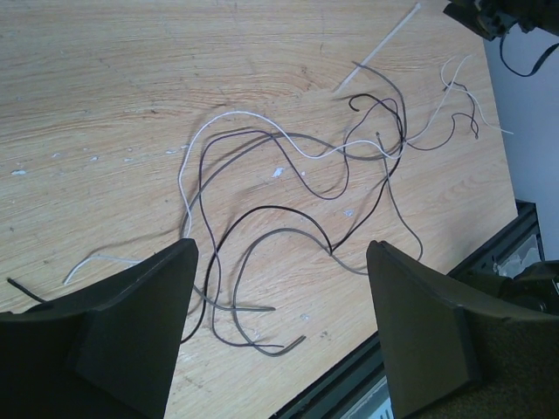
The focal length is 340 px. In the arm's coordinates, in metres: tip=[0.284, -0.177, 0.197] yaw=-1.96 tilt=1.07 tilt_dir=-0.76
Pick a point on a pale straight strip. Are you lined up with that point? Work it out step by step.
Pale straight strip: at (381, 45)
Where the gripper would land if lowered straight down: (159, 244)
Gap right in the picture ~ 0.295 m
Gap up in the picture ~ 0.277 m
Picture right, in the arm's axes = (cos(yaw), sin(yaw)) = (cos(-1.96), sin(-1.96)) = (-0.379, -0.925)
Picture up, in the arm's axes = (-sin(yaw), cos(yaw)) = (0.925, -0.379)
Move = gap right * picture right + gap up * picture up = 0.295 * (-0.379, -0.925) + 0.277 * (0.925, -0.379) = (0.144, -0.378) m
New position = tip + move = (0.284, -0.177) + (0.144, -0.378) = (0.428, -0.555) m
Distance to move = sqrt(0.144**2 + (-0.378)**2) = 0.404 m
Lined up (within 0.02 m)? 0.404 >= 0.02, so no
